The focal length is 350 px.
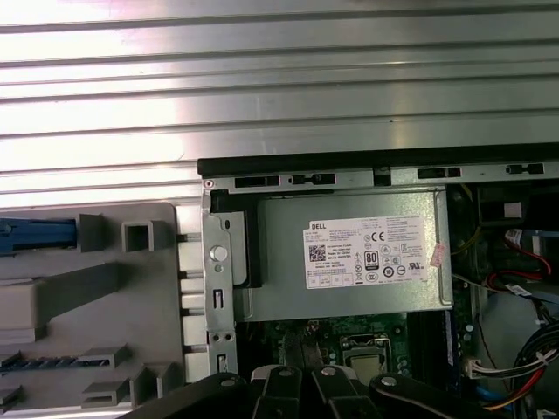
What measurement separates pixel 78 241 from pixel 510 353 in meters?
0.46

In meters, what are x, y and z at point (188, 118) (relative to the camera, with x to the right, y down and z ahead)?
(-0.099, -0.104, 0.375)

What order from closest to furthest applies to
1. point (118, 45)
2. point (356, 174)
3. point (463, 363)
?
point (356, 174) → point (463, 363) → point (118, 45)

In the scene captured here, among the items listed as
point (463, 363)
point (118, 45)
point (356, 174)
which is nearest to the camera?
point (356, 174)

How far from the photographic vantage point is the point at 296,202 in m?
0.22

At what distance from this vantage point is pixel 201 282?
369mm

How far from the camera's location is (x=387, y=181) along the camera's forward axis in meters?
0.21

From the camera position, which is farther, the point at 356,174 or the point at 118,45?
the point at 118,45

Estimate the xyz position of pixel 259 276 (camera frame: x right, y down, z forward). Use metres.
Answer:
(-0.012, 0.038, 0.212)

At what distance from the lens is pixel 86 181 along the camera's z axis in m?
0.37

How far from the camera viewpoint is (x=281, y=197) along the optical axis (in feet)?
0.71

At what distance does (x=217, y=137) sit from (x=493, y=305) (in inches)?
13.69

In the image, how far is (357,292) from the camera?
0.22 meters

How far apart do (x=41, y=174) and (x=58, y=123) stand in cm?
5.8

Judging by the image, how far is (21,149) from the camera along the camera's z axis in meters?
0.37

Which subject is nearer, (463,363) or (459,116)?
(463,363)

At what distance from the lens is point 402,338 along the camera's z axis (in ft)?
1.17

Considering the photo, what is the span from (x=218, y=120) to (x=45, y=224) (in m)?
0.19

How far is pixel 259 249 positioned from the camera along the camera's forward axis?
0.711 ft

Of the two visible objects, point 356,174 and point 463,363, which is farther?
point 463,363

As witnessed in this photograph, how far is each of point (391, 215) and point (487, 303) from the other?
0.23 metres

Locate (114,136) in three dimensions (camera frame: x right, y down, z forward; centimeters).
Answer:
(-17.9, -8.4, 37.3)

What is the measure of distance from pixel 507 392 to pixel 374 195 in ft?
0.92
